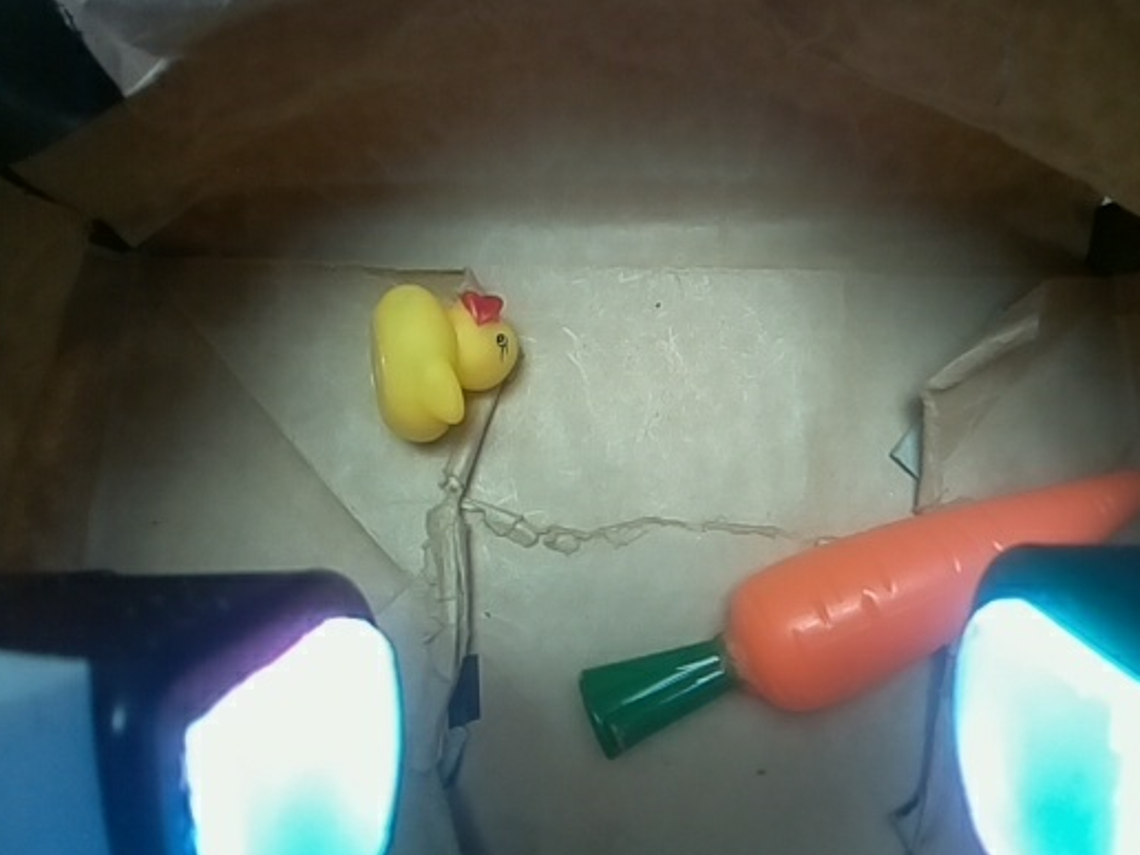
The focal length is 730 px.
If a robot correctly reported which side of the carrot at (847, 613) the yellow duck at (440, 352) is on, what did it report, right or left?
Left

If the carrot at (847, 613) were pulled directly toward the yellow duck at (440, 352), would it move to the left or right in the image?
Left

